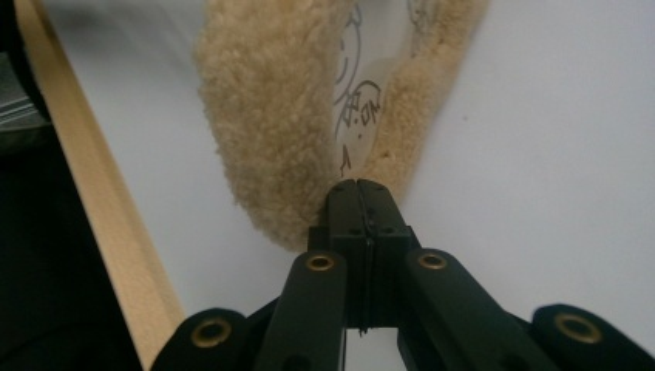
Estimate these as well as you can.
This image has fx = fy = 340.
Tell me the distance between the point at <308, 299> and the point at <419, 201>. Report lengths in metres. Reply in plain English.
Straight line: 0.127 meters.

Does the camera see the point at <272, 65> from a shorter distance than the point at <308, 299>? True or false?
false

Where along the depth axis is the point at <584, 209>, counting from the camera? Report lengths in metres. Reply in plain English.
The camera is 0.179 meters from the point at <584, 209>.

